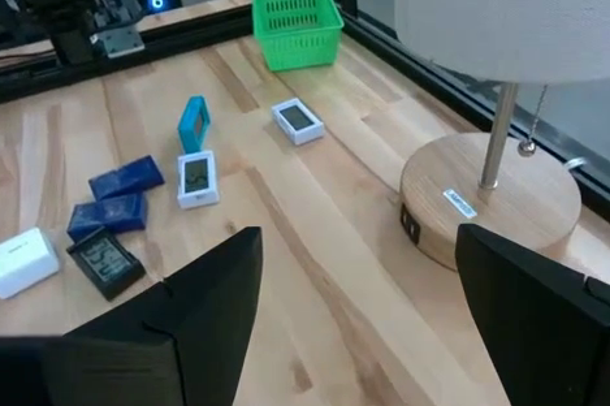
Operator: After exchanging the two side halves of this picture, would the right half contain the white charger block at pixel (17, 263)?
Robot: Yes.
Operator: If the camera pans left, does the white charger block at pixel (17, 263) leave the frame later or earlier than whatever is at the centre right now?
Robot: Later.
